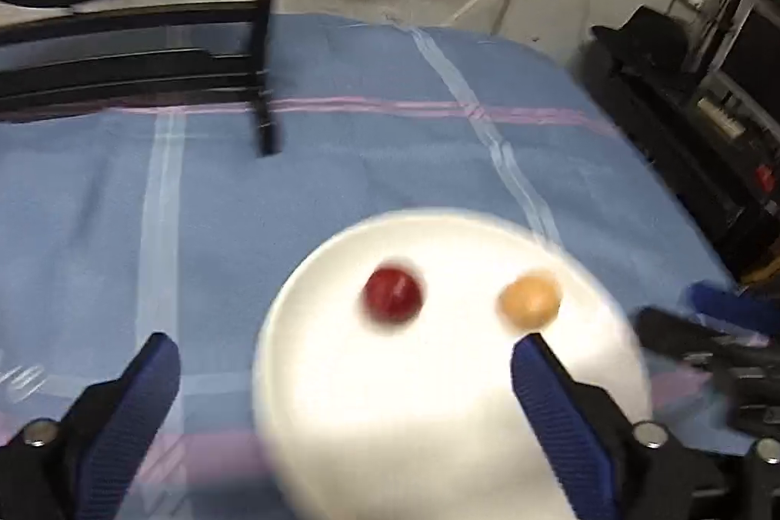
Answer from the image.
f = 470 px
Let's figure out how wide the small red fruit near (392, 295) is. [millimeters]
38 millimeters
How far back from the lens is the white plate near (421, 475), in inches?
9 inches
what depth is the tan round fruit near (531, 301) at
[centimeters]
30 centimeters
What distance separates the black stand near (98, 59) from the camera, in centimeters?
37 centimeters
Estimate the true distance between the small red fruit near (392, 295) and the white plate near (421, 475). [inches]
4 inches
